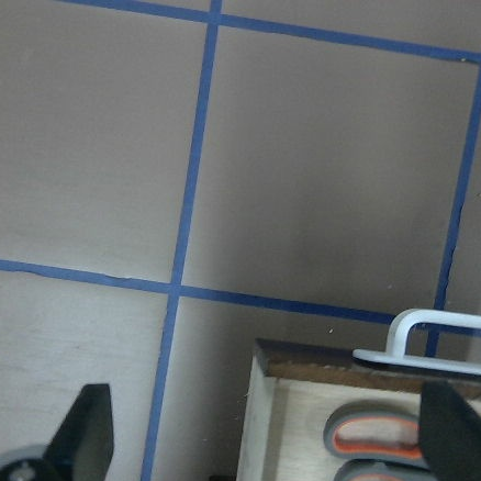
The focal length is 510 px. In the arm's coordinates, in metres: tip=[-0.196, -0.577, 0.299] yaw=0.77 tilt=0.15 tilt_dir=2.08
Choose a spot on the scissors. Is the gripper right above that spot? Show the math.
Scissors: pixel (384, 477)
Spot straight below the gripper: (236, 283)
Offset right in the picture: about 0.096 m
Offset up in the picture: about -0.121 m
Picture right, in the arm's axes = (cos(yaw), sin(yaw)) = (cos(0.77), sin(0.77)) = (0.718, 0.696)
Picture up, in the arm's axes = (-sin(yaw), cos(yaw)) = (-0.696, 0.718)
Move = offset right * picture right + offset up * picture up = 0.096 * (0.718, 0.696) + (-0.121) * (-0.696, 0.718) = (0.153, -0.020) m
Goal = tip + move = (-0.196, -0.577) + (0.153, -0.020) = (-0.043, -0.597) m
Distance to move = sqrt(0.153^2 + (-0.020)^2) = 0.154 m
Lined up (within 0.02 m)? 0.154 >= 0.02, so no
